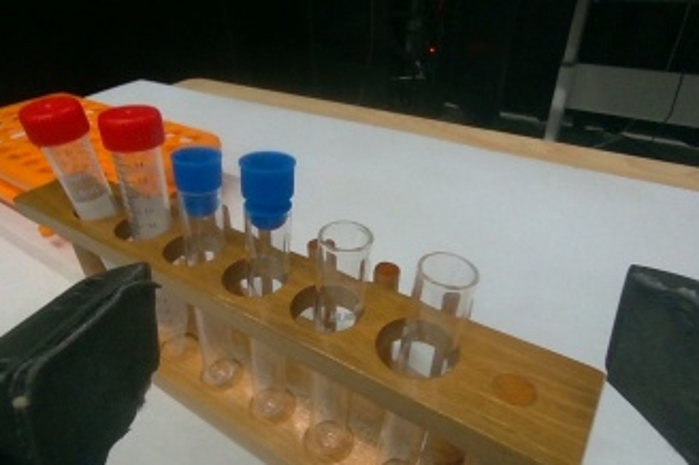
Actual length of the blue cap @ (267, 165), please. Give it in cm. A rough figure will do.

Maybe 2 cm.

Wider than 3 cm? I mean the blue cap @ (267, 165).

no

